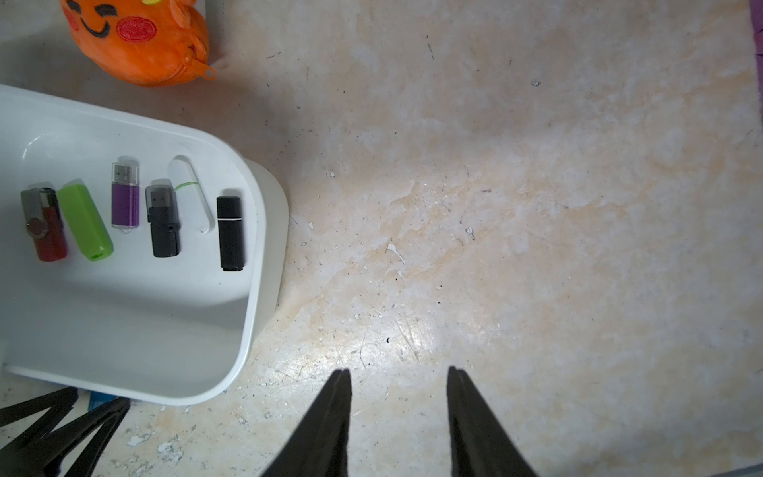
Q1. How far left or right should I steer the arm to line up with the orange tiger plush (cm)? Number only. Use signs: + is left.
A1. 15.4

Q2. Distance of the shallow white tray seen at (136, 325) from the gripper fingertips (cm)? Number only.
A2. 24.1

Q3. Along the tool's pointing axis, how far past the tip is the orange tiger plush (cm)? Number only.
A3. 13.7

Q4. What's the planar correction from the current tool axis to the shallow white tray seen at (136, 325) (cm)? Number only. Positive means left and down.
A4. [20.7, 7.2]

